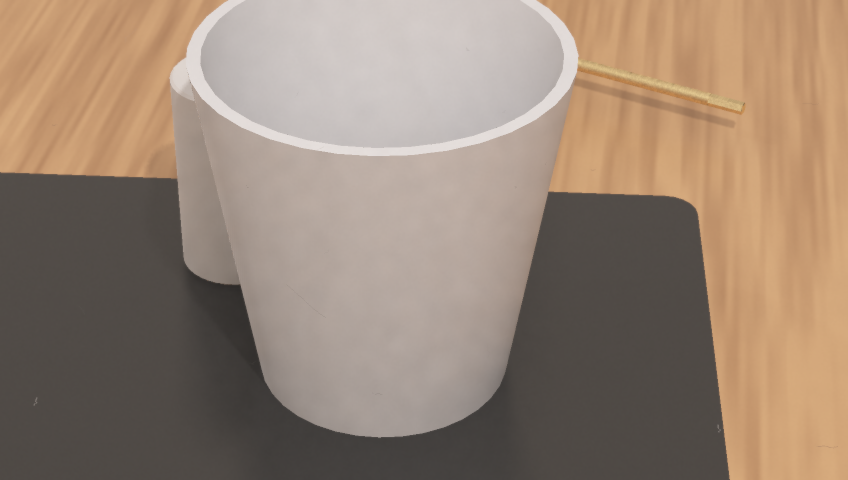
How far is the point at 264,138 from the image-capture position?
374 millimetres

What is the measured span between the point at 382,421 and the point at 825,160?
16.9cm

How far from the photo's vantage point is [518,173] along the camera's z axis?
1.270 feet

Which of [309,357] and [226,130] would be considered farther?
[309,357]

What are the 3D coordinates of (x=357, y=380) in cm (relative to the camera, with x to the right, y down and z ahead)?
(-1.4, 3.1, 41.3)

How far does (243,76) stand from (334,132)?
0.032 meters

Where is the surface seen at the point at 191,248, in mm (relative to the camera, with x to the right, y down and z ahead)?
(-58, 2, 471)

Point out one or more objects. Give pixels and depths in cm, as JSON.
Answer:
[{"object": "cup", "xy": [382, 233], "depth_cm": 38.3}]

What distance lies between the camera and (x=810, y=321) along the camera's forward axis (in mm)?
463

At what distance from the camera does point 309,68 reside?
439 mm

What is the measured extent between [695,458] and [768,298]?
6.5 cm

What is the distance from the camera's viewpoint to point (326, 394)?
0.419 metres

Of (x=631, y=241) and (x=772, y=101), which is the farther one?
(x=772, y=101)

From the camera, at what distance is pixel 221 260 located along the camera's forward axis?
46.8 centimetres

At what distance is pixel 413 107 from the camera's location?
0.448 meters

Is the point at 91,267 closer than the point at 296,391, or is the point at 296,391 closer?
the point at 296,391

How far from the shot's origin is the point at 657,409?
1.425 feet

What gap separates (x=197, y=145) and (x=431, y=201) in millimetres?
92
